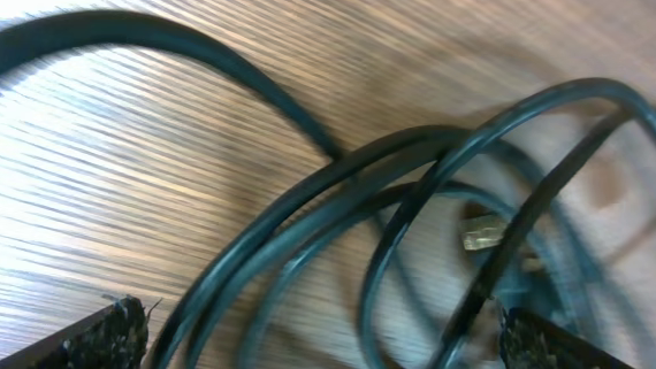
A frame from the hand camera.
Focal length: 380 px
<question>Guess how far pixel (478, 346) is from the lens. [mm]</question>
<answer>About 158 mm.</answer>
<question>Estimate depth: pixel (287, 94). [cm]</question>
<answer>About 11.3 cm.</answer>
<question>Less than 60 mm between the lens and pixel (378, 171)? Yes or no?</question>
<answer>No.</answer>
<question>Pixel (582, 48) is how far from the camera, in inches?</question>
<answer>About 5.1 in.</answer>
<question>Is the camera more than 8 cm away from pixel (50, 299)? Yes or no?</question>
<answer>Yes.</answer>
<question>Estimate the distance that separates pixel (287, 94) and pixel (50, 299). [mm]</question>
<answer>About 98 mm.</answer>
